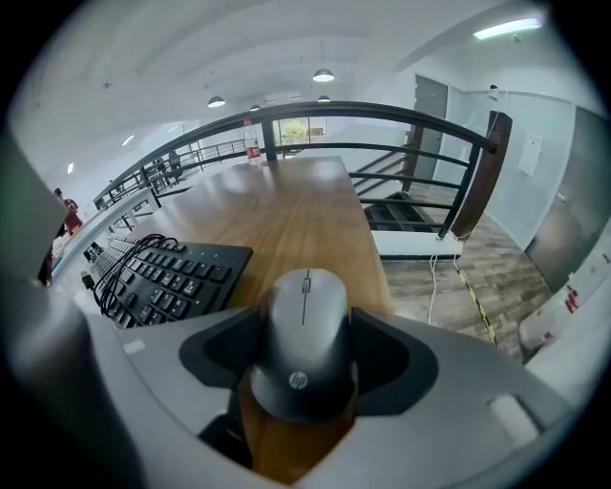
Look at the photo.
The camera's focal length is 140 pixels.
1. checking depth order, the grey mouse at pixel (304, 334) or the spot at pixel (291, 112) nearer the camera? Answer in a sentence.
The grey mouse at pixel (304, 334) is closer.
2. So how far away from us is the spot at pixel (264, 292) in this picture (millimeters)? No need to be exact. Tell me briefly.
126 mm from the camera.
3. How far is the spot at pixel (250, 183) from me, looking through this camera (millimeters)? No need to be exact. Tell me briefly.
Somewhere near 397 mm.
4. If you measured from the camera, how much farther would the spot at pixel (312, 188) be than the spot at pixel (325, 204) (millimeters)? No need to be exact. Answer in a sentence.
It's 67 mm farther away.
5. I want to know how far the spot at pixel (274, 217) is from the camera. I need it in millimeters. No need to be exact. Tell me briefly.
Estimated at 231 mm.
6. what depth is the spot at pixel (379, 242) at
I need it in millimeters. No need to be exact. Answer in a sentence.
It's 1117 mm away.
